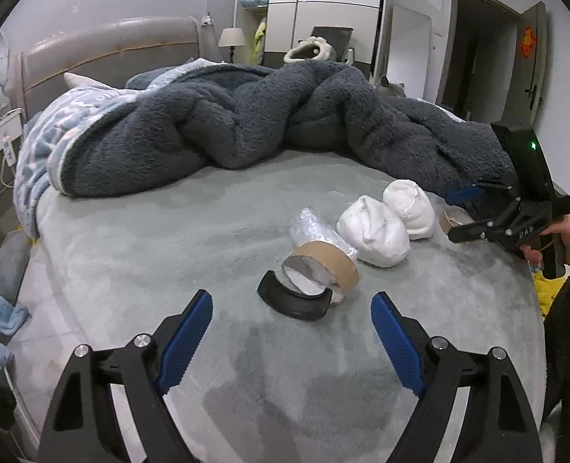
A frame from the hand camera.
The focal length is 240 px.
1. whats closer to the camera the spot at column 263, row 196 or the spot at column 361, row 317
spot at column 361, row 317
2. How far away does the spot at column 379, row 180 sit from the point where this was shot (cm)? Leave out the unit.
34.1
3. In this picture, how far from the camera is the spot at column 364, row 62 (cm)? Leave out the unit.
157.9
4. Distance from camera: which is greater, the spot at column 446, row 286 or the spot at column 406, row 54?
spot at column 406, row 54
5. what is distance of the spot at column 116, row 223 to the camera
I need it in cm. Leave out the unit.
23.6
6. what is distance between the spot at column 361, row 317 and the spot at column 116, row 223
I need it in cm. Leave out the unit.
28.4
